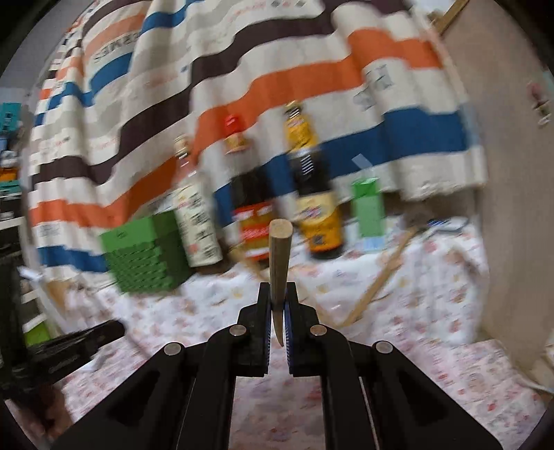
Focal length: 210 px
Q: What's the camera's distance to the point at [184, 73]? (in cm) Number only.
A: 35.0
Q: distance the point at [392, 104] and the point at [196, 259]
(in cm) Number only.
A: 39.7
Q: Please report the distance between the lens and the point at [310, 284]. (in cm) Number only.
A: 30.6
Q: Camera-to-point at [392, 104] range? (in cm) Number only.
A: 20.8
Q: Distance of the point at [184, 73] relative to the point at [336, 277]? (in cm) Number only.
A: 52.6
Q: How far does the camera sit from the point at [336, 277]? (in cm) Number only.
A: 29.6
